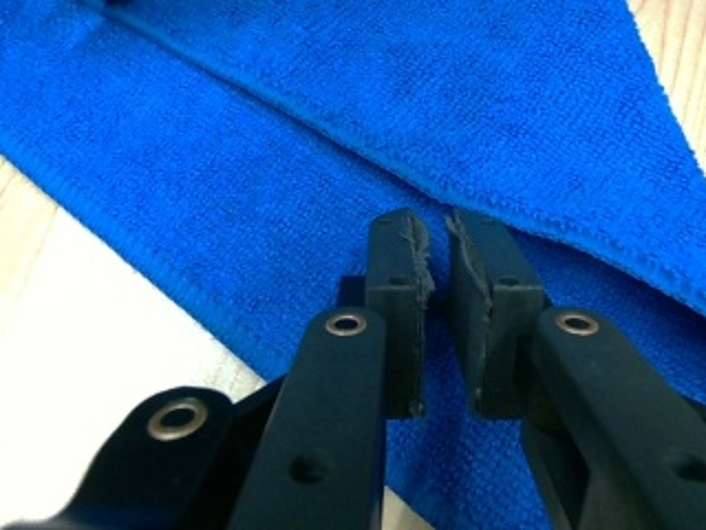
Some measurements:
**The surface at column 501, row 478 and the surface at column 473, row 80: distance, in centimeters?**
9.2 centimeters

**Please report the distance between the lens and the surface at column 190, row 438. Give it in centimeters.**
5.9 centimeters

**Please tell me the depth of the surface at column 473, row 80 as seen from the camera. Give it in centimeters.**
11.9 centimeters

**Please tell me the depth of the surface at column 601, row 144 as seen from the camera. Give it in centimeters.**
10.6 centimeters

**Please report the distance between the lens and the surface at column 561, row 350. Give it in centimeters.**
6.4 centimeters

